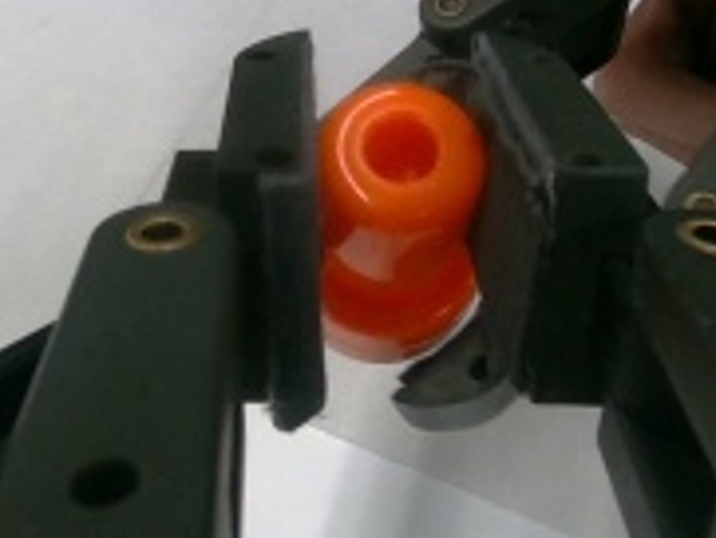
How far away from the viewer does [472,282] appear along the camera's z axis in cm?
10.6

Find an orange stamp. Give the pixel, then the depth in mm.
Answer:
(401,223), 97 mm

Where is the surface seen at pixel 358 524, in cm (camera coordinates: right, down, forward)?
(0.0, 5.6, 19.5)

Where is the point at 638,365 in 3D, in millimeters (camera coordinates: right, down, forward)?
(25, 9, 80)

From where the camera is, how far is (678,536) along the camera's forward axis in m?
0.074

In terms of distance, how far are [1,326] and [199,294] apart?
0.156 meters

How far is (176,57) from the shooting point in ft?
0.865

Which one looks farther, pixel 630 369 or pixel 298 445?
pixel 298 445

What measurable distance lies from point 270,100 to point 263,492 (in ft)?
0.410

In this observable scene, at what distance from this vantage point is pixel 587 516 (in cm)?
20.5

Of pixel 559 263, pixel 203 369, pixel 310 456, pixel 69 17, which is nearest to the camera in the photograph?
pixel 203 369

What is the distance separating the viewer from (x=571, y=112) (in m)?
0.089

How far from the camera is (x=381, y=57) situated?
0.915 ft

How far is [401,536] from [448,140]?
12.0 centimetres

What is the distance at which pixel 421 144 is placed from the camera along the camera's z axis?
0.101m

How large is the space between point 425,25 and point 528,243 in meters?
0.060

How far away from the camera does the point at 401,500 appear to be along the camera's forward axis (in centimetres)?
19.9

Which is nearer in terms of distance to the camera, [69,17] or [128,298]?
[128,298]
